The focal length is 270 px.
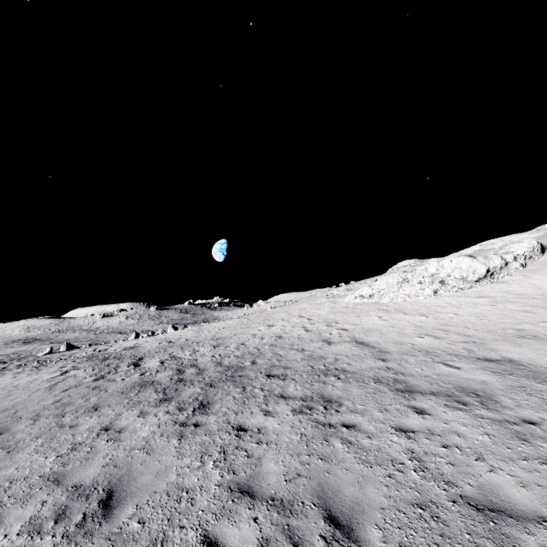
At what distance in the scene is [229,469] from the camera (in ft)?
18.7

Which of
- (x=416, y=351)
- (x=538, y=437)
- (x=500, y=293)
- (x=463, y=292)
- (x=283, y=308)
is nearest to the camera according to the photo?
(x=538, y=437)

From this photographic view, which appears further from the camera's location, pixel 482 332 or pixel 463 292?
pixel 463 292

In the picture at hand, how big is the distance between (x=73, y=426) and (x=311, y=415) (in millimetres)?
7339

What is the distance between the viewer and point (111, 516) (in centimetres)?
472

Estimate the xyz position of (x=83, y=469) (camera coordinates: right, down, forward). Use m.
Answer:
(-4.24, 4.38, 6.10)

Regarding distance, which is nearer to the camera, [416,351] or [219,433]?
[219,433]

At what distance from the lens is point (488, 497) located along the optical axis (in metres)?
4.55

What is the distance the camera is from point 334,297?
101ft

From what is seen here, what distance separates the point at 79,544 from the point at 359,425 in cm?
589

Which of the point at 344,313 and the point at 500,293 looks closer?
the point at 500,293

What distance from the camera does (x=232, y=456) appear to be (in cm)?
614

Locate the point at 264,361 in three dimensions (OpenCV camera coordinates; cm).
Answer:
(-45, 439, 1371)

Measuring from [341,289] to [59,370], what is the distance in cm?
2679

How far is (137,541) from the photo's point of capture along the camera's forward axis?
4215mm

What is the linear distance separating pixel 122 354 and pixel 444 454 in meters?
24.0

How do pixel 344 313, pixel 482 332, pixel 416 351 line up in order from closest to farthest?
pixel 416 351, pixel 482 332, pixel 344 313

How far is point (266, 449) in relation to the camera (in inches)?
248

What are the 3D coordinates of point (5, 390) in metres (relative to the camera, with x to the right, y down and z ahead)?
(-14.07, 6.13, 14.36)

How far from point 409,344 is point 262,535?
11005mm

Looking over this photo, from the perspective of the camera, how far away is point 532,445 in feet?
18.3

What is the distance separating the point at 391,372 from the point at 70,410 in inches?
460

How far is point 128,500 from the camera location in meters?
5.07
